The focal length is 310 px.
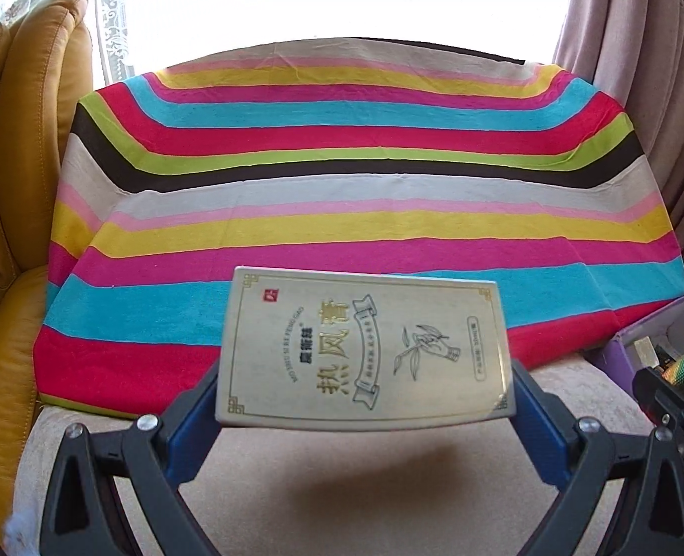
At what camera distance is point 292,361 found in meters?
0.086

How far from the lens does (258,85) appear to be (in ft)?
1.541

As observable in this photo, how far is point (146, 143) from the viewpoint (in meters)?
0.384

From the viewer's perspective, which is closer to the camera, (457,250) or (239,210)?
(457,250)

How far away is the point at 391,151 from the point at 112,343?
1.374 feet

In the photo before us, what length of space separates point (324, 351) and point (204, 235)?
260 millimetres

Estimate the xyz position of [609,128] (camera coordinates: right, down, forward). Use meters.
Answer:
(0.450, -0.256, 0.325)

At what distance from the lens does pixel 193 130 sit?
0.432 m

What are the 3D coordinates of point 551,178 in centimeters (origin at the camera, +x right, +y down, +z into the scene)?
(32.8, -15.8, 38.6)

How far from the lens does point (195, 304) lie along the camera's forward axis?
0.239 meters

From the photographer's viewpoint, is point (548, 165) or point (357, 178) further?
point (548, 165)

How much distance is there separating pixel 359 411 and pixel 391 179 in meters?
0.326

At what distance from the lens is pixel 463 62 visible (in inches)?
19.73

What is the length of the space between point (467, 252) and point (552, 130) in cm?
40.5

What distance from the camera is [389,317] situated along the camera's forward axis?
9.5cm

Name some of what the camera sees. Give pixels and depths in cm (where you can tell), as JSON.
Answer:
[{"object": "flat pale-gold box", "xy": [363, 348], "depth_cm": 9.0}, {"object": "yellow leather armchair", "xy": [11, 208]}, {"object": "striped cloth", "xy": [355, 193], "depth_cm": 34.1}]

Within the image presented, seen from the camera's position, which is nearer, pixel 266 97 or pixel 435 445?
pixel 435 445

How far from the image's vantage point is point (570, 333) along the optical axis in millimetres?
204
